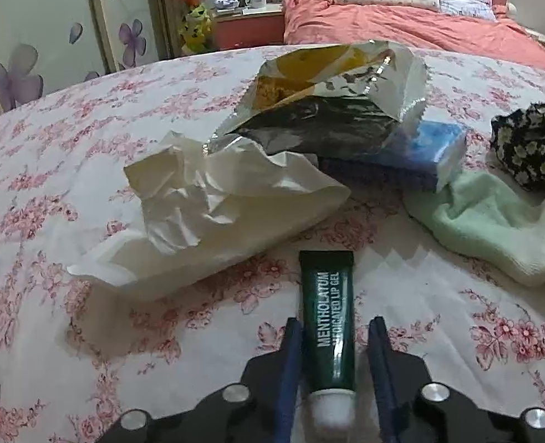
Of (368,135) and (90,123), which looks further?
(90,123)

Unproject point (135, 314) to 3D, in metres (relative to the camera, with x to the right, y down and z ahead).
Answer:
(-0.063, 0.039, 0.139)

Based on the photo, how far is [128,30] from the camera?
149.2cm

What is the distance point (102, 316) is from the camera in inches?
5.51

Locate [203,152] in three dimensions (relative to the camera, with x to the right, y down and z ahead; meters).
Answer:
(-0.028, -0.028, 0.134)

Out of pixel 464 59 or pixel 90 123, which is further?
pixel 464 59

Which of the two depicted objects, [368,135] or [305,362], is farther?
[368,135]

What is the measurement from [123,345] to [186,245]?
5.4 centimetres

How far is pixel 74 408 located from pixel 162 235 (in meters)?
0.085

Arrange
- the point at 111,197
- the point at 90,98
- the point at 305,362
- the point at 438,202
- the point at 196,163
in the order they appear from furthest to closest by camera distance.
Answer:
the point at 90,98 → the point at 111,197 → the point at 438,202 → the point at 196,163 → the point at 305,362

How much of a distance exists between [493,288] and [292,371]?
101mm

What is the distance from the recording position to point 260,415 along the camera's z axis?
2.81 inches

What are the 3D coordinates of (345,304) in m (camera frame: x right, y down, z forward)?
(0.027, 0.031, 0.121)

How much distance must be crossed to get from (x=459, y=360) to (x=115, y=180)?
21.9 centimetres

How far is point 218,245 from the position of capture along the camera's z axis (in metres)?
0.133

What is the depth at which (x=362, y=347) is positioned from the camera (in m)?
0.119

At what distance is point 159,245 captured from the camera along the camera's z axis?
12.5cm

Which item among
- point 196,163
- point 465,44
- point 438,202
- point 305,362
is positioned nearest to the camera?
point 305,362

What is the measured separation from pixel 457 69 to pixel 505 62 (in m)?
0.115

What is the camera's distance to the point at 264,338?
127mm

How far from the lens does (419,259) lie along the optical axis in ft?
0.473

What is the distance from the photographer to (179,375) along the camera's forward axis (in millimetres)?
119

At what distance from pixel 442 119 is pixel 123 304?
242mm
